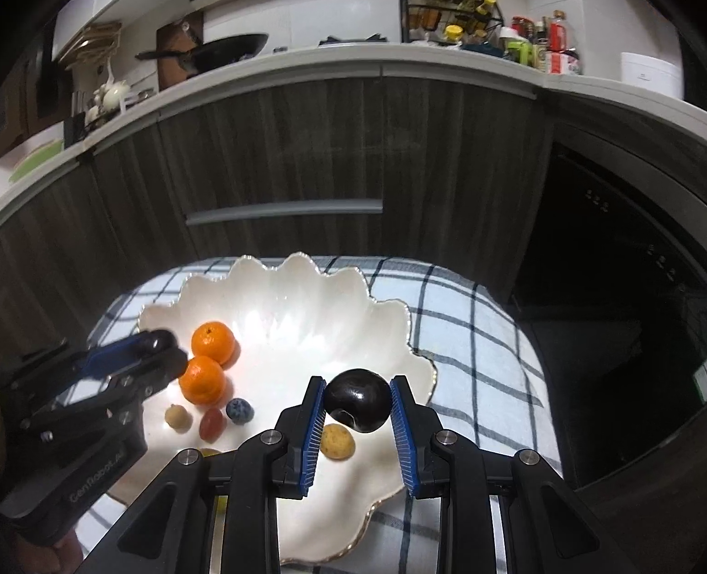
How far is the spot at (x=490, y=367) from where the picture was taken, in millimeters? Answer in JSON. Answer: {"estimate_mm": 234}
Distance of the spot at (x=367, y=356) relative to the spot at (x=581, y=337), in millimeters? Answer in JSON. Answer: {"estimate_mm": 552}
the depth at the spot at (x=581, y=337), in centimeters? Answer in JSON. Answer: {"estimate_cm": 46.8}
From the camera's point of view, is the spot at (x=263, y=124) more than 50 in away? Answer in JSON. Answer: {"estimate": false}
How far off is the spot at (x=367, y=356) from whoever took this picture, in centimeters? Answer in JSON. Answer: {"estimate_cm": 22.9}
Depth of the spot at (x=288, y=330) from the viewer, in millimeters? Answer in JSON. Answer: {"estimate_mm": 280}
